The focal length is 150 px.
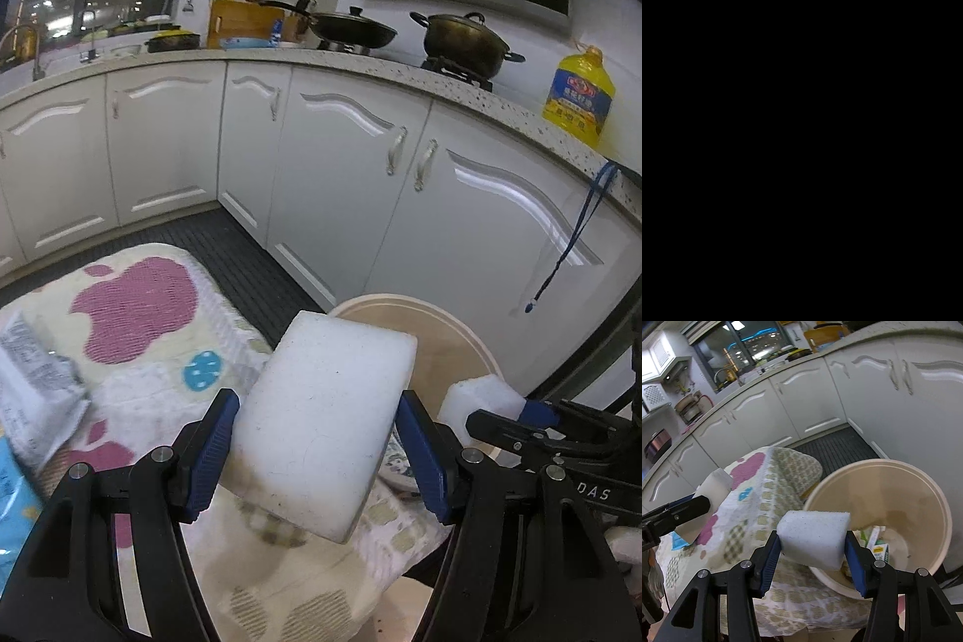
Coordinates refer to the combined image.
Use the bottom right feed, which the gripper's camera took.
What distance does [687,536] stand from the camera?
5.08 inches

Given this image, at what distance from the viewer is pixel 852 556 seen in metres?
0.084

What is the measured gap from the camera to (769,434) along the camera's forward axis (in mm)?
1342

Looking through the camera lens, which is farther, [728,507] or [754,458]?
[754,458]

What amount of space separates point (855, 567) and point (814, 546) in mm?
33

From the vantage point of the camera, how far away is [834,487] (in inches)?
12.60

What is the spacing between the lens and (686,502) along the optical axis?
115mm

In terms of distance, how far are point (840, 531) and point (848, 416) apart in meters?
1.293

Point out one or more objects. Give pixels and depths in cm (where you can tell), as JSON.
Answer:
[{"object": "white rectangular foam block", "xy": [814, 538], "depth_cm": 10.0}, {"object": "round beige plastic waste bin", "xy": [941, 509]}]

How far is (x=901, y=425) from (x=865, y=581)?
56.7cm

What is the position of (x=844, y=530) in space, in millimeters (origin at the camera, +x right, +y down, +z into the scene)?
(31, 35, 103)

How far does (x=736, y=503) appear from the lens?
0.910 ft

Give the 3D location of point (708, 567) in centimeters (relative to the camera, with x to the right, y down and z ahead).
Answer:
(-16.1, 13.9, 19.2)

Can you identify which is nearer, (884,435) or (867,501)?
(867,501)

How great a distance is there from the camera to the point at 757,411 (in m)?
1.176

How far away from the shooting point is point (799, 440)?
1405 millimetres

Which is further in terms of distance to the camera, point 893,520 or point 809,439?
point 809,439

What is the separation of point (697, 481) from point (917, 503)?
1.479 m
